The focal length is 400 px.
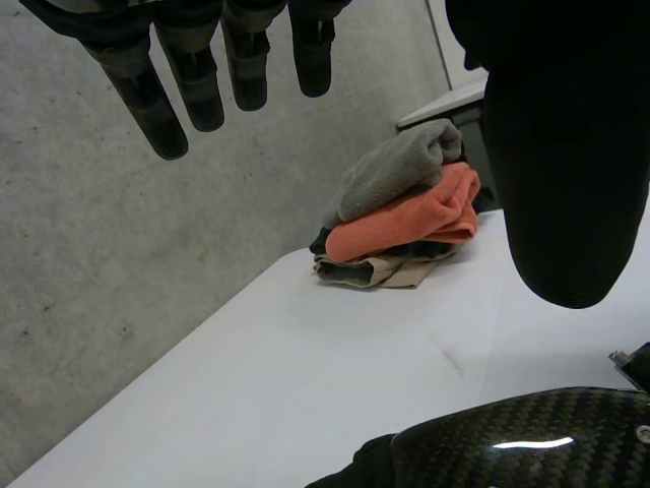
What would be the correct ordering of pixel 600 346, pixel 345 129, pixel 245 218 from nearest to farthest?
pixel 600 346 < pixel 245 218 < pixel 345 129

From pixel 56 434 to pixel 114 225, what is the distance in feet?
1.03

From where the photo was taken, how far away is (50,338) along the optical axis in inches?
21.82

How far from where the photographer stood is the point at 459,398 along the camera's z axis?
0.35 metres

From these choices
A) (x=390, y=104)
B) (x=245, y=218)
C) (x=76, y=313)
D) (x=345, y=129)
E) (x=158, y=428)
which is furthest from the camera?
(x=390, y=104)

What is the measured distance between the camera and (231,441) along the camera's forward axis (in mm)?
406

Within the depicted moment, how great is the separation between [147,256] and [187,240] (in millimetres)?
90

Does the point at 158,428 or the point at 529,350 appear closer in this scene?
the point at 529,350

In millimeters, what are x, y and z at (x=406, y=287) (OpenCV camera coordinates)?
(116, 57, 572)

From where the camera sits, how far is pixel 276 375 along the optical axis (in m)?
0.49

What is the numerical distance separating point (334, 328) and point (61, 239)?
42.3 cm

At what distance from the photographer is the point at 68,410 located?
0.56m

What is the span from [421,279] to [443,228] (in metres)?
0.08

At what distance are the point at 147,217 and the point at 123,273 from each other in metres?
0.11

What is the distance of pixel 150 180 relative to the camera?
721mm

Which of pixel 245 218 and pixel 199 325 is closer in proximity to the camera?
pixel 199 325

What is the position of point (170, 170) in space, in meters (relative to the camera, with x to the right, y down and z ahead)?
(-0.297, -0.147, 0.756)

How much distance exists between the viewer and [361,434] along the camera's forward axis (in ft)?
1.15

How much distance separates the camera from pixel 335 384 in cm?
42.8

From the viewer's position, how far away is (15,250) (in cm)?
53.5

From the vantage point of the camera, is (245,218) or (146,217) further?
(245,218)

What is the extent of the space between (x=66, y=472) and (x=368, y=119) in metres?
1.36

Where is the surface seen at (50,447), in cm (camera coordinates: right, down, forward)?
(-37.3, 27.1, 53.5)
